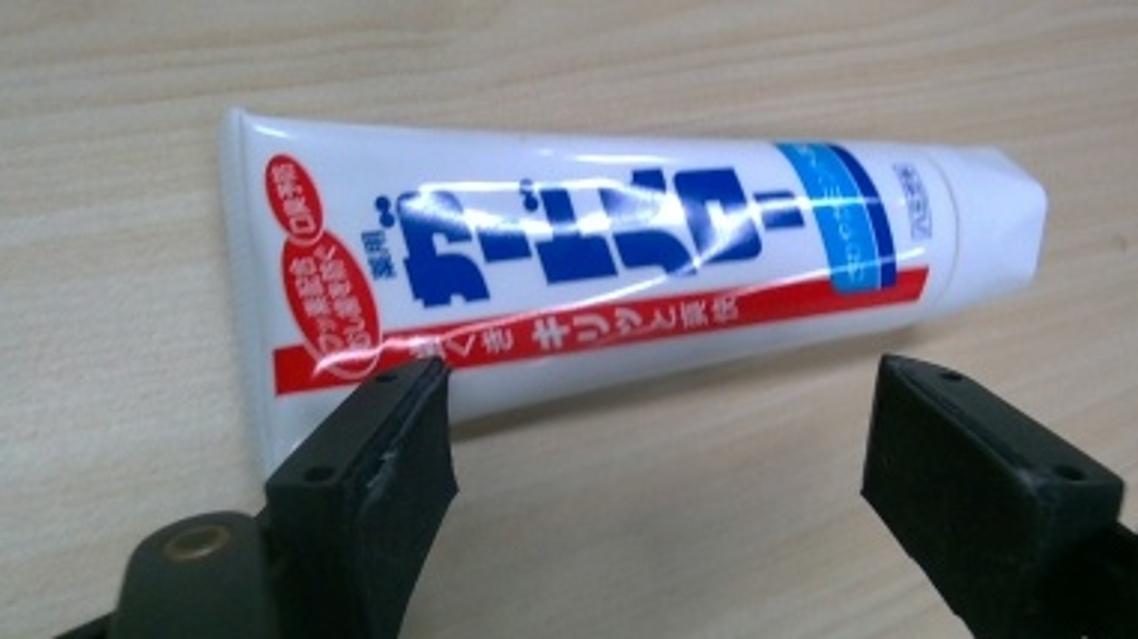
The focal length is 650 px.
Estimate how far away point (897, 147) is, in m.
0.130
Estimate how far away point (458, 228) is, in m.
0.109
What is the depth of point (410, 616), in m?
0.118
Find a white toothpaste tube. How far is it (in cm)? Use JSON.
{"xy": [571, 261], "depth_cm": 11.0}
